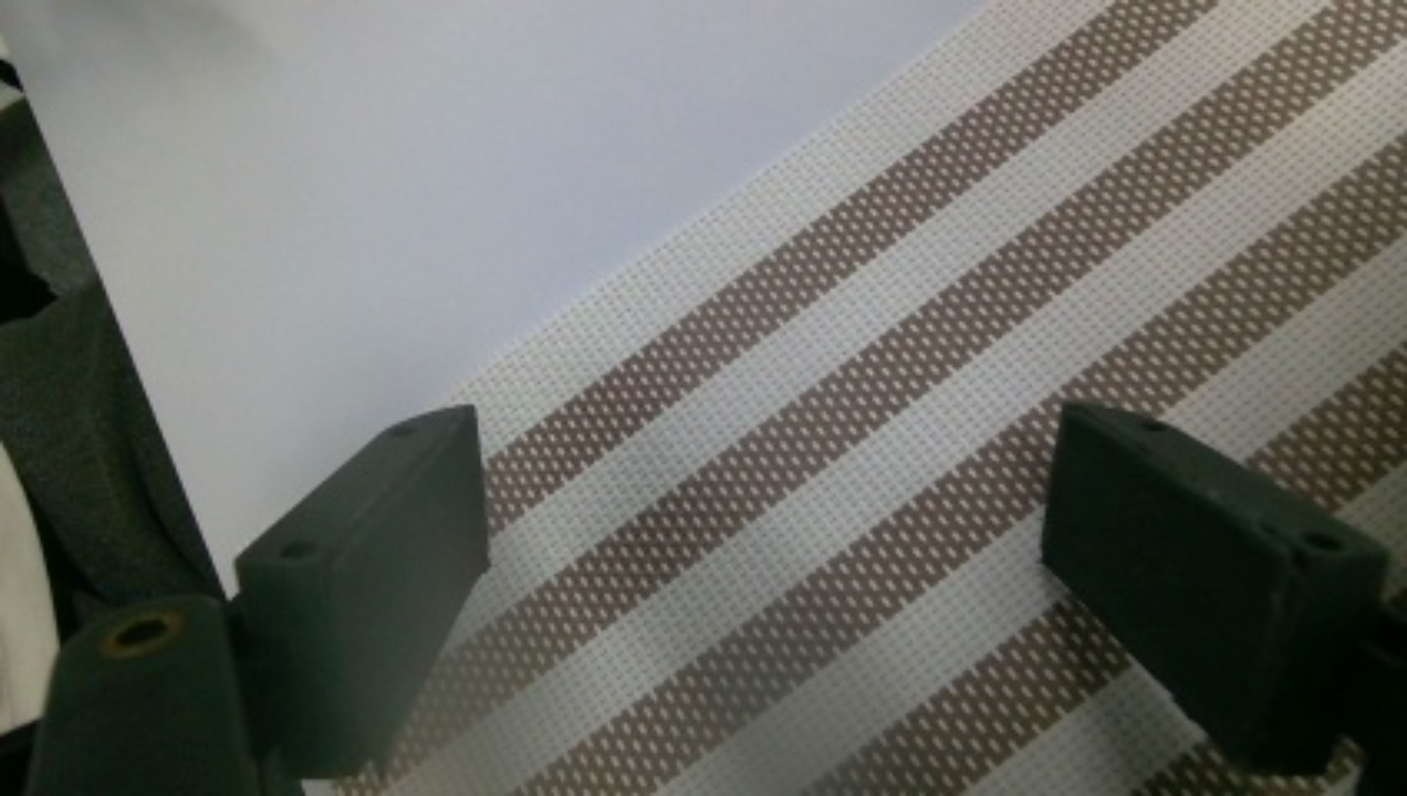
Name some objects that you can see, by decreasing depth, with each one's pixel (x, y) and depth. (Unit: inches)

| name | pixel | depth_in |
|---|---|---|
| dark gray cloth | [77, 426] | 9.9 |
| striped woven placemat | [768, 499] | 4.4 |

